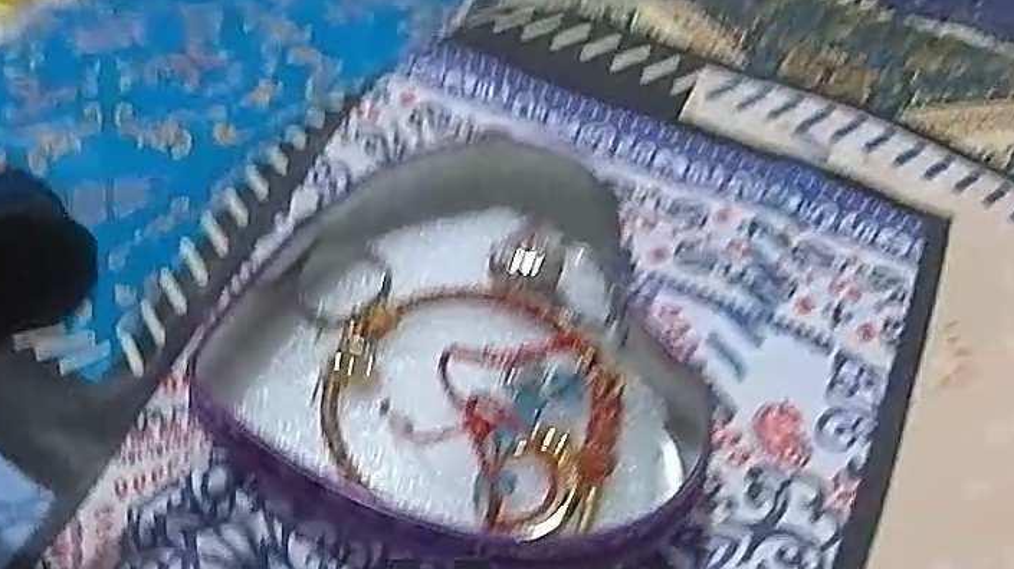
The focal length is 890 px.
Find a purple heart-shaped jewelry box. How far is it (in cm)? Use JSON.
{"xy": [445, 526], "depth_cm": 16.0}
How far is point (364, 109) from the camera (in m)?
0.253
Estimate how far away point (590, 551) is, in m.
0.152
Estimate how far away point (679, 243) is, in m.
0.221
